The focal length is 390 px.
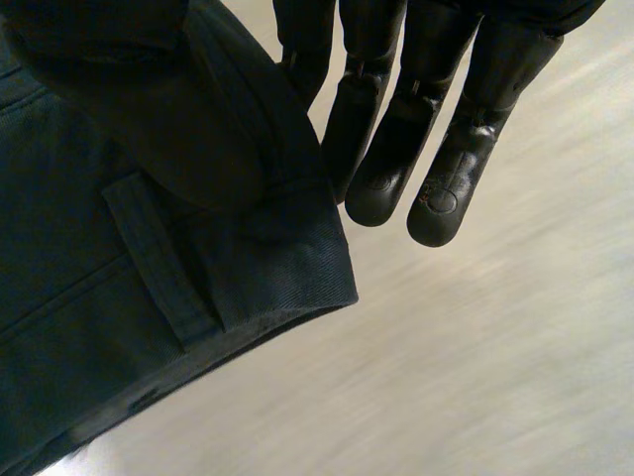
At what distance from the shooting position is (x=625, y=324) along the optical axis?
0.381m

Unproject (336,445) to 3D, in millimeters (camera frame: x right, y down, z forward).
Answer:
(25, 233, 429)

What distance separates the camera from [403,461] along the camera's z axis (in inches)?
16.64

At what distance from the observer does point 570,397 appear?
1.304ft

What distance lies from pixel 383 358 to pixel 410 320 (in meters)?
0.050

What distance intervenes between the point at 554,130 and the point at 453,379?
0.886ft

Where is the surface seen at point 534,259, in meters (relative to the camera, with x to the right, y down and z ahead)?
(0.221, 0.025, 0.388)

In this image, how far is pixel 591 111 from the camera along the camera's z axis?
14.51 inches

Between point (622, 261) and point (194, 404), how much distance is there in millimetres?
473

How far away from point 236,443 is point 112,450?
15.3 centimetres

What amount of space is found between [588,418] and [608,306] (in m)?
0.119

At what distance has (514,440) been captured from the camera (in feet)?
1.341

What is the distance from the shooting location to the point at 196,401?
17.42 inches

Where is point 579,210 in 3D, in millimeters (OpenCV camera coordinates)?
(259, -23, 378)

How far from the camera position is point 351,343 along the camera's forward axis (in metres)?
0.418

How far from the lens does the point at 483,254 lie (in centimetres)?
39.3

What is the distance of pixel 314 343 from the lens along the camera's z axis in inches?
16.62

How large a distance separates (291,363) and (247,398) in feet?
0.218
